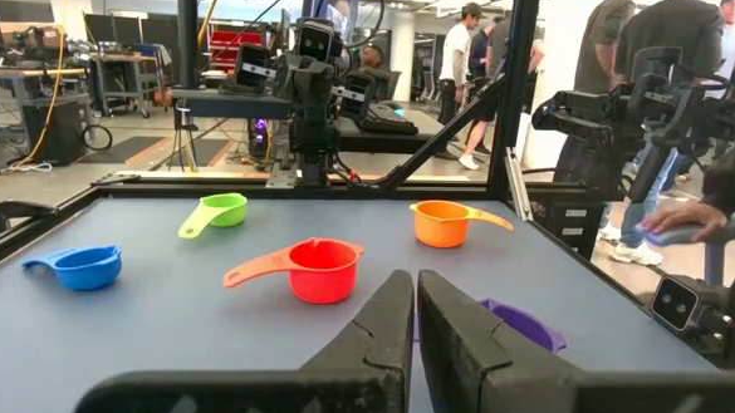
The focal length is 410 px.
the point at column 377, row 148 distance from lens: 114 cm
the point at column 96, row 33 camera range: 469 cm
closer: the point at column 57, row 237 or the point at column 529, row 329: the point at column 529, row 329
